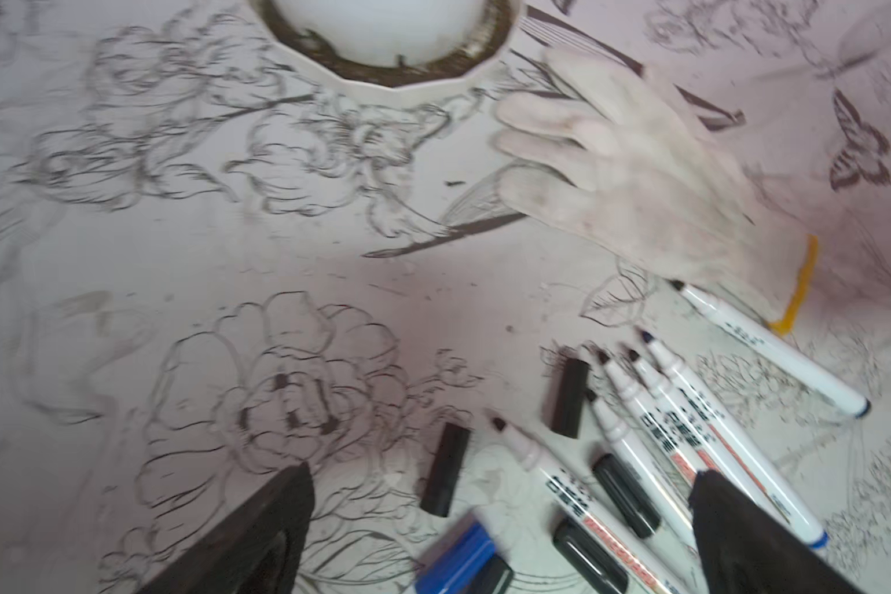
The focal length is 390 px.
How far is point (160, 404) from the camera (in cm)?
16.4
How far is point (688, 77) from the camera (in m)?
0.281
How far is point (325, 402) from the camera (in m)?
0.177
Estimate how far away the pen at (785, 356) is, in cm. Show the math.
Real size ≈ 13.2 cm
Edge pixels: (672, 280), (867, 411)
Apparent size = √((867 − 672)² + (411 − 280)²) = 235 px
Depth = focal length × real size / apparent size = 390 × 13.2 / 235 = 21.9 cm
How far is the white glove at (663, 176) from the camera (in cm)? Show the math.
Real size ≈ 21.1 cm
Edge pixels: (500, 102), (808, 242)
Apparent size = √((808 − 500)² + (242 − 102)²) = 338 px
Depth = focal length × real size / apparent size = 390 × 21.1 / 338 = 24.3 cm
